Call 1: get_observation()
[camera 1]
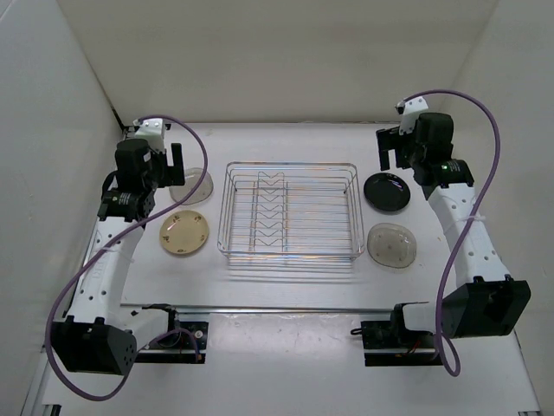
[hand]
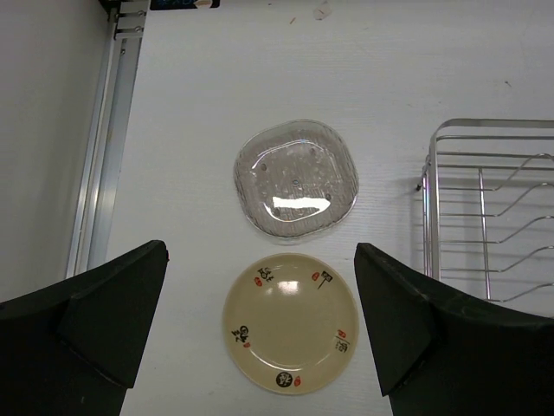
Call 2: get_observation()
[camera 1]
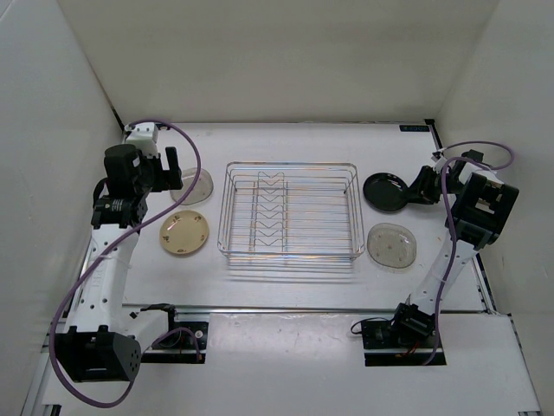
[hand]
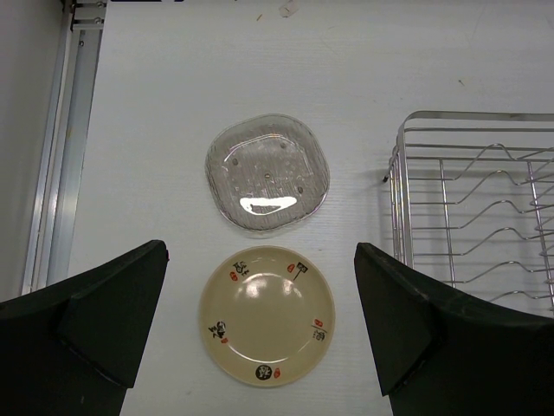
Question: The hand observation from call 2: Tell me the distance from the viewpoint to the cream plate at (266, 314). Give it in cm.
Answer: 38.9cm

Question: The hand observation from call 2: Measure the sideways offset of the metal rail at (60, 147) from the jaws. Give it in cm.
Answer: left by 29.1cm

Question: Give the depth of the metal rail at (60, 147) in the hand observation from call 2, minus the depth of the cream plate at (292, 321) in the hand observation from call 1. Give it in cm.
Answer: 8.6cm

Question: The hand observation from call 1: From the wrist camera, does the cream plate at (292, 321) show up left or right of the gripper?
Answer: right

